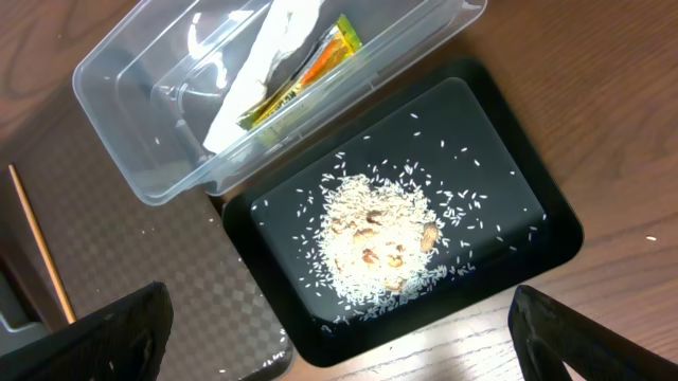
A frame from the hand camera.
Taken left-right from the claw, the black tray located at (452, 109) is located 10 cm right.
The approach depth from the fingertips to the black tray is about 24 cm.
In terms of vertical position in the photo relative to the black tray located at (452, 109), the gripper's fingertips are further down.
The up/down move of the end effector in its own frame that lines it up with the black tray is 1 cm up.
